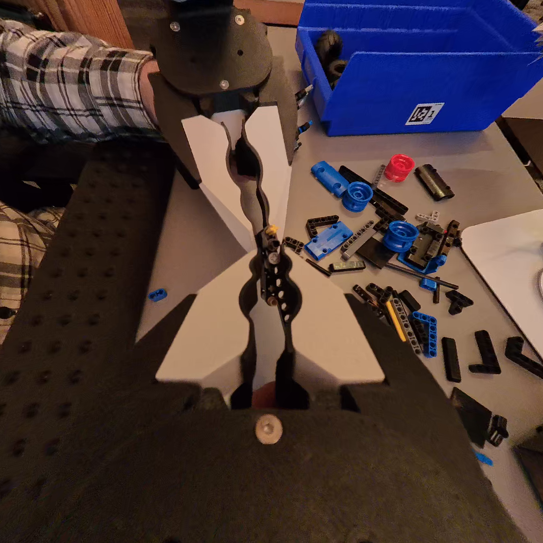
The surface at <281, 316> has a depth from the camera of fourteen centimetres.
The photo places the surface at <336, 260> at a depth of twenty-five centimetres.
In this image, the depth of the surface at <53, 141> is roughly thirty centimetres.
The surface at <395, 153> has a depth from the camera of thirty-three centimetres.
Between the surface at <320, 346> and the surface at <101, 36>, the distance is seventy-two centimetres.
By my estimate, the surface at <101, 36> is forty-five centimetres from the camera.
